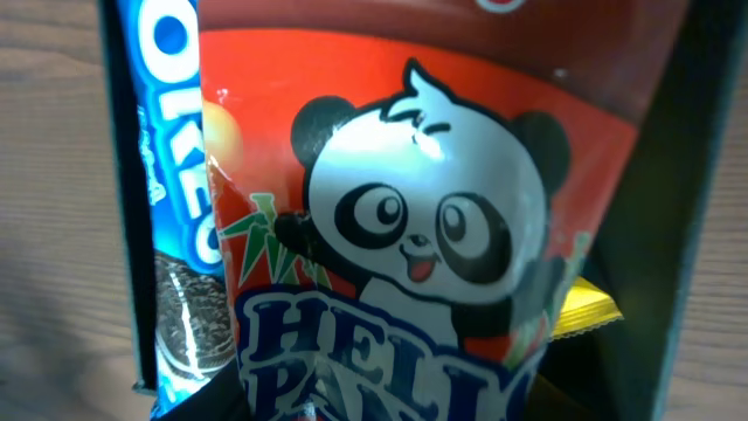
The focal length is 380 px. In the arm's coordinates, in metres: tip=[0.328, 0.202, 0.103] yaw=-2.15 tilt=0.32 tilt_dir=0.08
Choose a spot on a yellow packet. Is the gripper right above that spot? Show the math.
Yellow packet: at (590, 311)
Going straight down, the gripper lands at: (413, 239)
Offset right in the image ≈ 0.075 m
Offset up in the image ≈ -0.014 m
Image right, in the arm's axes = (cos(yaw), sin(yaw)) = (cos(-2.15), sin(-2.15)) = (-0.547, -0.837)
Image up, in the arm's axes = (-sin(yaw), cos(yaw)) = (0.837, -0.547)
Move = offset right × image right + offset up × image up = 0.075 × (-0.547, -0.837) + (-0.014) × (0.837, -0.547) = (-0.053, -0.055) m
Goal = tip + move = (0.328, 0.202) + (-0.053, -0.055) = (0.275, 0.147) m
Distance to move = √((-0.053)² + (-0.055)²) = 0.076 m
Lined up (within 0.02 m)? 0.076 ≥ 0.02, so no
